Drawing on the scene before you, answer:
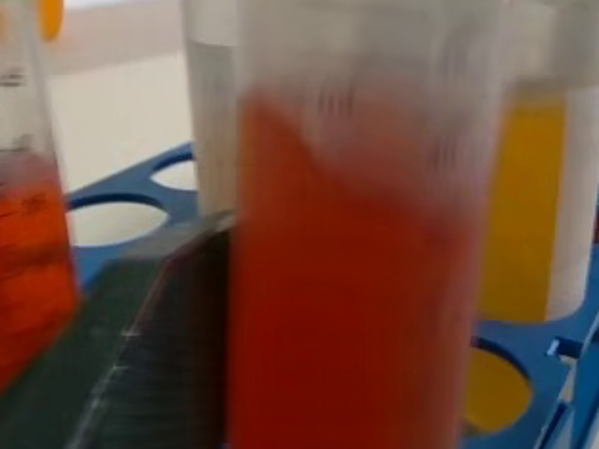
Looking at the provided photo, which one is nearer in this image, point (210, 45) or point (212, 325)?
point (212, 325)

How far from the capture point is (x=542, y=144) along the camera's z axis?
12.9 centimetres

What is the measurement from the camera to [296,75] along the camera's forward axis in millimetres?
70

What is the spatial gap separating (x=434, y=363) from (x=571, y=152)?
0.067 meters

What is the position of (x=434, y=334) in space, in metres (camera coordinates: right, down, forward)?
(0.014, 0.011, 0.078)

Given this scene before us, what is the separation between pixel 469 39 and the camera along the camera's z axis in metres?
0.069

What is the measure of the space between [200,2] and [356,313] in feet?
0.331

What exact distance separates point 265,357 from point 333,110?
27mm

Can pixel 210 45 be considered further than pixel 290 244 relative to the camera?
Yes

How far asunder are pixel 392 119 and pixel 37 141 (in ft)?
0.213

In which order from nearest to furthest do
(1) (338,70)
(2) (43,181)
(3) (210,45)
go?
(1) (338,70), (2) (43,181), (3) (210,45)

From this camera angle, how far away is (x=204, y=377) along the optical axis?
0.084 m

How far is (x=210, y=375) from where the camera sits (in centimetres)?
8.6

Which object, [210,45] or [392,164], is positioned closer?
[392,164]

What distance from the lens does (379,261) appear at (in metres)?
0.073

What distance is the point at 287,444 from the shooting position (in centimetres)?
8.2

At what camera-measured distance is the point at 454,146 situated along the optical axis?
0.072 m

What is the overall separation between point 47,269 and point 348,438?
6.2 centimetres

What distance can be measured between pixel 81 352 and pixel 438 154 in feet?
0.118

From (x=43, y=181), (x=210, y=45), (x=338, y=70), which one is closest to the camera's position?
(x=338, y=70)

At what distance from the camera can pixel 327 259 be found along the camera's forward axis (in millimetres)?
73

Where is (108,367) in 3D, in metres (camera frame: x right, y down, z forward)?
(-0.015, 0.011, 0.065)

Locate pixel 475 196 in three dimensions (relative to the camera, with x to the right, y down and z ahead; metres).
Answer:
(0.018, -0.003, 0.077)
